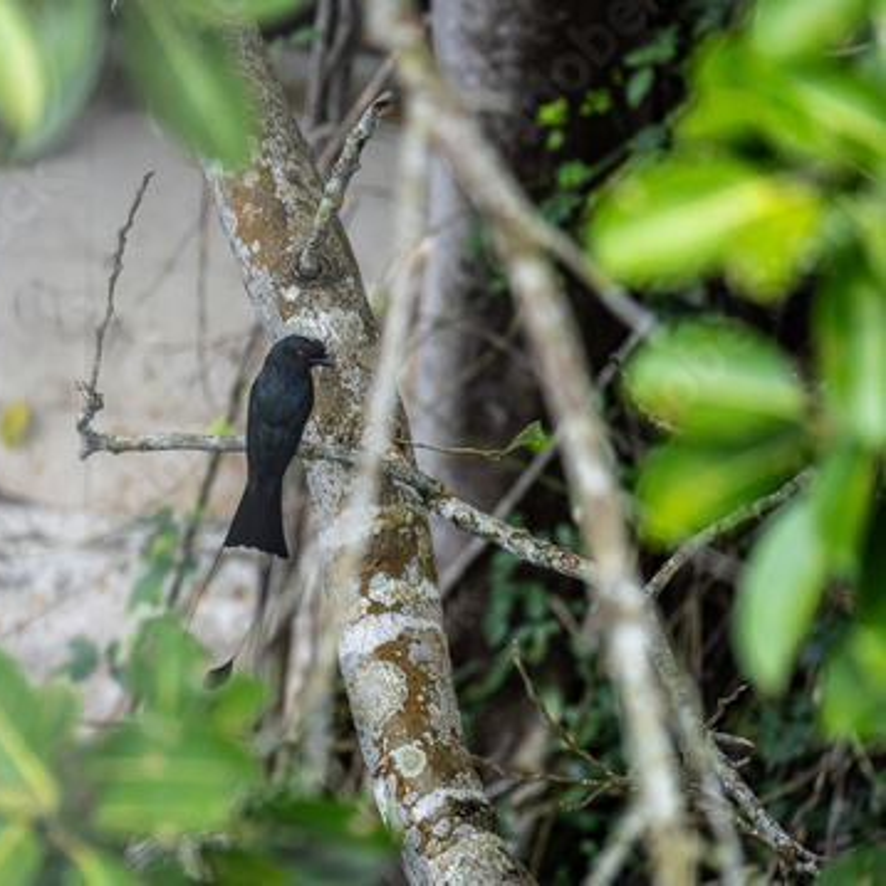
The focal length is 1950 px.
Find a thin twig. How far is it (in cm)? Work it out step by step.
Position in the image: (397, 471)
Edges: (80, 431), (595, 570)
Apparent size = sqrt((595 - 80)^2 + (570 - 431)^2) = 533 px
Actual size: about 70.5 cm
Distance = focal length * actual size / apparent size = 1950 * 70.5 / 533 = 257.9 cm
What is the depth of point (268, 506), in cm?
262.7
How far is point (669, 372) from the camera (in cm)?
160.7
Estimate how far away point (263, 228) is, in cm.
276.8
